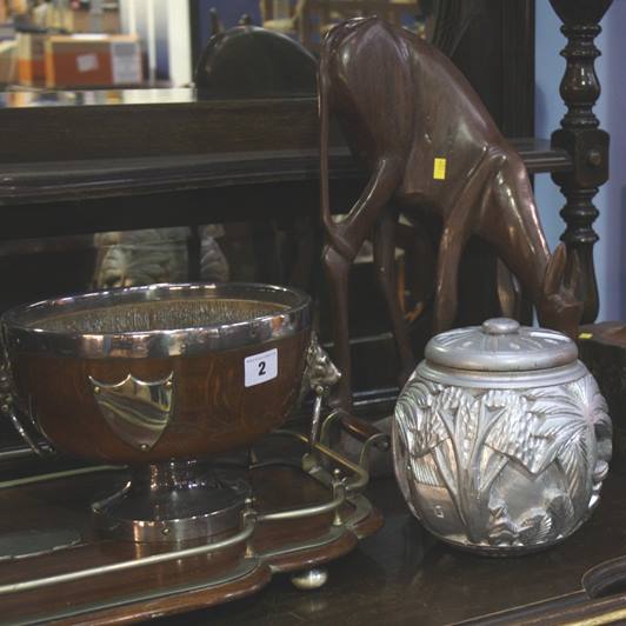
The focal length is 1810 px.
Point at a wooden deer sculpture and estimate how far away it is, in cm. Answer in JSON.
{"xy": [427, 173], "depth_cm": 181.1}
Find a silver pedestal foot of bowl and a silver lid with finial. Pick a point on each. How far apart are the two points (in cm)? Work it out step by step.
Silver pedestal foot of bowl: pixel (171, 504), depth ≈ 158.0 cm
Silver lid with finial: pixel (503, 354), depth ≈ 157.1 cm
Offset across the image ≈ 31.7 cm
Depth offset = 158.0 - 157.1 = 0.9 cm
Distance = √(offset across the image² + depth offset²) = √(31.7² + 0.9²) = 31.7 cm
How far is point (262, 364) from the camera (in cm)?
154.7
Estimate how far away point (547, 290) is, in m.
1.795
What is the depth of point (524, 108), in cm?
203.1
